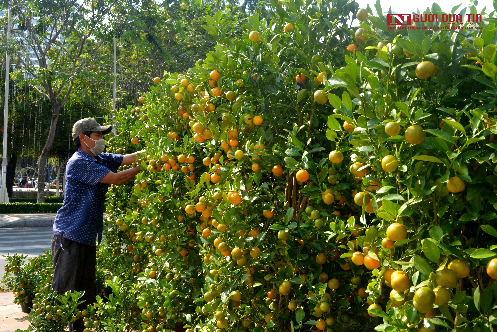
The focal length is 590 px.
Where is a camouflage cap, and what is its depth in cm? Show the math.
Location: (89, 127)
Edges: (72, 128), (112, 126)
Size in pixels = √((112 - 72)² + (128 - 126)²) = 40 px
True size ≈ 26.2 cm
Depth = focal length · true size / size in pixels = 590 · 26.2 / 40 = 386.4 cm
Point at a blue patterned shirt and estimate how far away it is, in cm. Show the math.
Location: (85, 197)
Edges: (74, 240), (99, 154)
Size in pixels = √((99 - 74)² + (240 - 154)²) = 90 px
True size ≈ 57.6 cm
Depth = focal length · true size / size in pixels = 590 · 57.6 / 90 = 377.6 cm
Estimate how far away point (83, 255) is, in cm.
382.5
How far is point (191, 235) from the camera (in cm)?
342.9
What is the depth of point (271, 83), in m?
3.174
